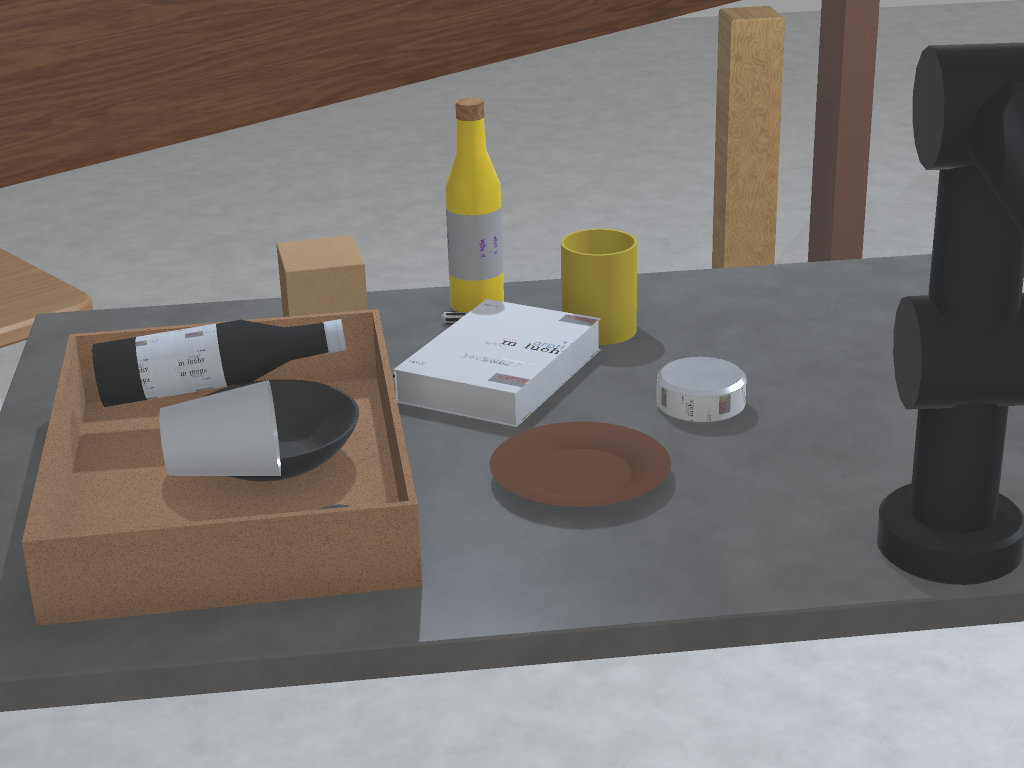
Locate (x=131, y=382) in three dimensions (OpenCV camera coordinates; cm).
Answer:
(-35.1, -0.1, 153.2)

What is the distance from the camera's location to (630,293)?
173.1 centimetres

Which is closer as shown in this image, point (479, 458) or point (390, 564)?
point (390, 564)

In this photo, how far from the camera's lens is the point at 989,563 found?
4.245 feet

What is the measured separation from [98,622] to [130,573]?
0.05 m

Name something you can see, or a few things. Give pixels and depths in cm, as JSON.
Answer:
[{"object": "bottle", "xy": [473, 215], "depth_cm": 177.3}, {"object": "cup", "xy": [222, 434], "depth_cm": 135.7}]

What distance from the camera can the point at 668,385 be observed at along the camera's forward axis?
156.9 centimetres

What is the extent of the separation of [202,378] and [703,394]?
0.47 metres

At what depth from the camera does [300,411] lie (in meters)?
1.56

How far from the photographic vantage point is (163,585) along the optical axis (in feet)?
4.22

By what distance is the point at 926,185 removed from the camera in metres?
4.29

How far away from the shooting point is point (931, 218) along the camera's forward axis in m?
4.06

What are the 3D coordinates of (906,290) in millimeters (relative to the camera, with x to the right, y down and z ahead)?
(440, -104, 1853)

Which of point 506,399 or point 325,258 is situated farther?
point 325,258

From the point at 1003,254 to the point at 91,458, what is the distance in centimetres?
82.8

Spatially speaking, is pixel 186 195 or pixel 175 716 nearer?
pixel 175 716

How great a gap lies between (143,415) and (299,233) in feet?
8.24

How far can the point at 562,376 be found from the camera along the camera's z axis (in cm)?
165.4
